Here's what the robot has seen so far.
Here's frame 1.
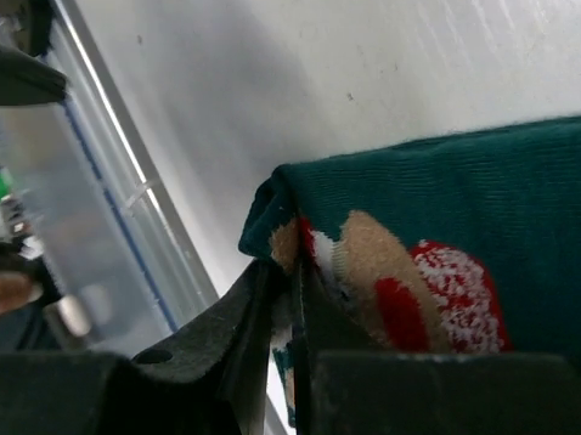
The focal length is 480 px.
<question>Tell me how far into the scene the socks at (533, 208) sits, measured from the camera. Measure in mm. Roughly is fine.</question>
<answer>79 mm.</answer>
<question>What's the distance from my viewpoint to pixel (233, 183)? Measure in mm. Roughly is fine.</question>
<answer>176 mm.</answer>
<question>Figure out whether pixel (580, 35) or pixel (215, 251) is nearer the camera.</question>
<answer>Pixel (580, 35).</answer>
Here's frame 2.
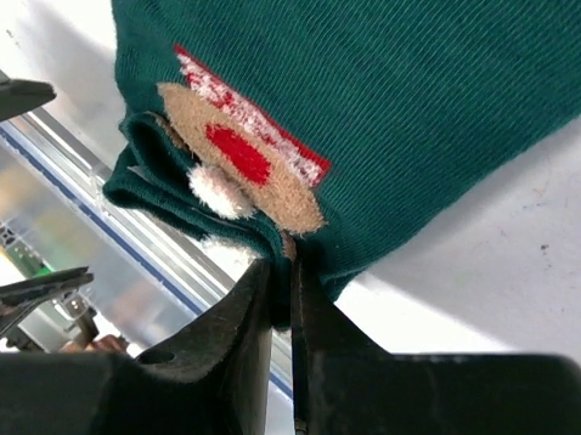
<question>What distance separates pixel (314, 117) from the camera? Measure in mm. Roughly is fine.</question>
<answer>93 mm.</answer>
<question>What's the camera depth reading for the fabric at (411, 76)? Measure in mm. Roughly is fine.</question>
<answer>73 mm.</answer>
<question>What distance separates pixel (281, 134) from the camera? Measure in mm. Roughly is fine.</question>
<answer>102 mm.</answer>
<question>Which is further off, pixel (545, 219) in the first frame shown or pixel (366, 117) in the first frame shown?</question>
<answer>Pixel (366, 117) in the first frame shown.</answer>
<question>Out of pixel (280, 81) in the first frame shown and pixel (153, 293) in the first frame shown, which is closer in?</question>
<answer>Pixel (280, 81) in the first frame shown.</answer>
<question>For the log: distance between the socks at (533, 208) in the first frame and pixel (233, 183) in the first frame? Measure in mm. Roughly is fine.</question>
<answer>115 mm.</answer>
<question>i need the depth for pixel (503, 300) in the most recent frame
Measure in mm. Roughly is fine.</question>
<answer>117 mm.</answer>
